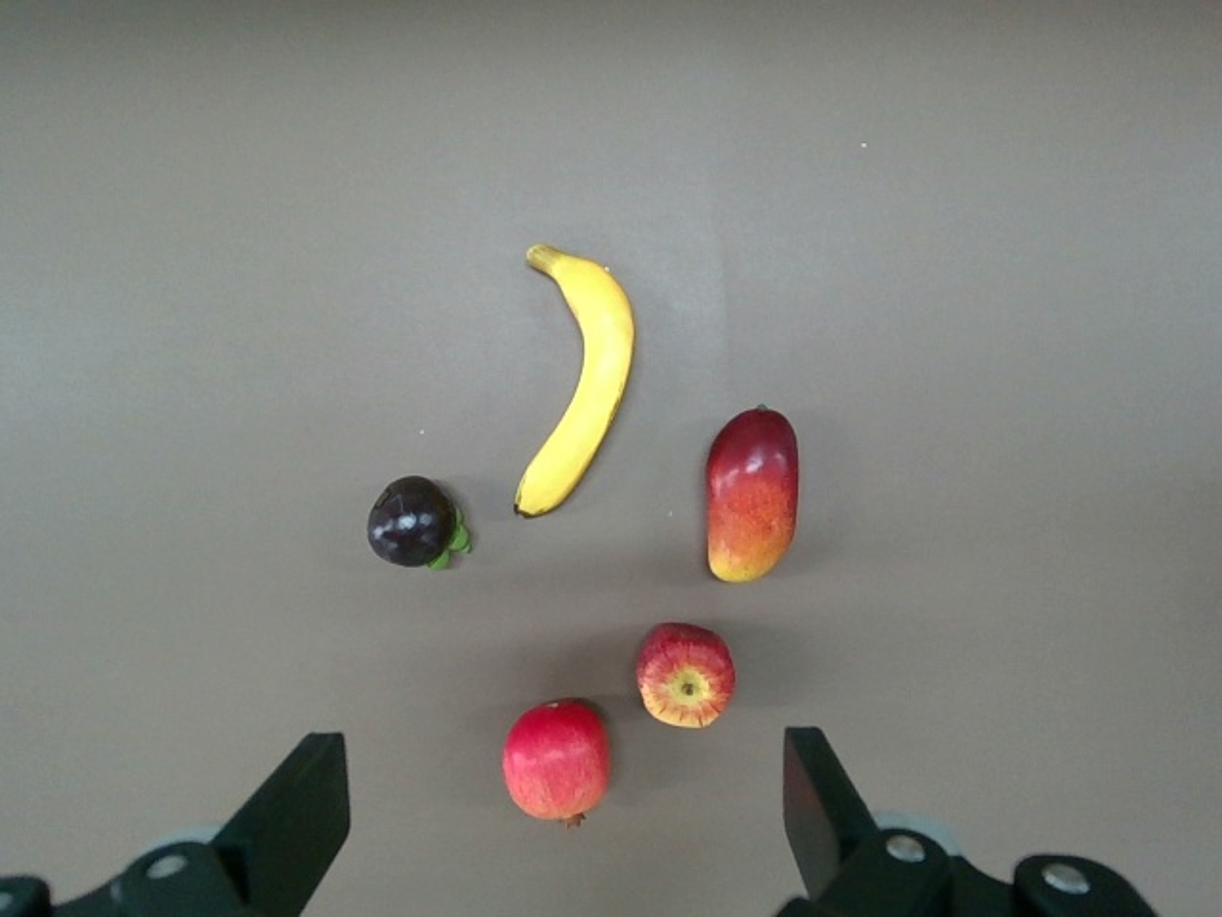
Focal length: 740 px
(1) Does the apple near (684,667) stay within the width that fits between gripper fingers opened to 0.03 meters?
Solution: no
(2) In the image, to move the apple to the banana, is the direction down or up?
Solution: up
